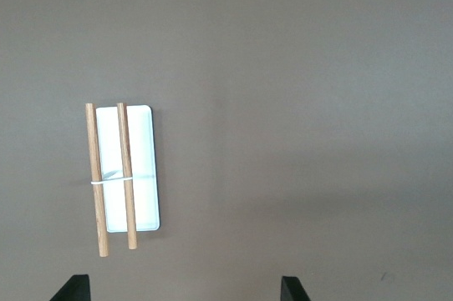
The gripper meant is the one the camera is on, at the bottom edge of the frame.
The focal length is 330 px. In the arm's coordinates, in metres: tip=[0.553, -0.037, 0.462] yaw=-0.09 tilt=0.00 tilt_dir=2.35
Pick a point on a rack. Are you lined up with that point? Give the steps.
Rack: pixel (126, 174)
Where the gripper would land: (201, 185)
Offset right in the picture ~ -0.120 m
Offset up in the picture ~ 0.031 m
Picture right, in the arm's axes = (cos(yaw), sin(yaw)) = (cos(-0.09), sin(-0.09)) = (0.996, -0.090)
Picture up, in the arm's axes = (-sin(yaw), cos(yaw)) = (0.090, 0.996)
Move = offset right * picture right + offset up * picture up = -0.120 * (0.996, -0.090) + 0.031 * (0.090, 0.996) = (-0.117, 0.042) m
New position = tip + move = (0.553, -0.037) + (-0.117, 0.042) = (0.436, 0.005) m
Length of the move = sqrt((-0.117)**2 + 0.042**2) = 0.124 m
Lined up (within 0.02 m)? 0.124 >= 0.02, so no
